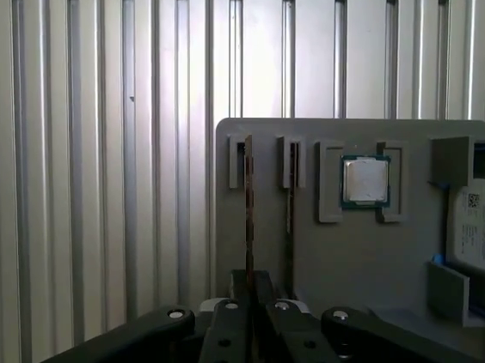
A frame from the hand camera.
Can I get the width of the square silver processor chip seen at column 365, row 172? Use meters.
My estimate is 0.032 meters.

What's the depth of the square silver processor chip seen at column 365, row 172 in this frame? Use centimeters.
About 23.8 centimeters from the camera.

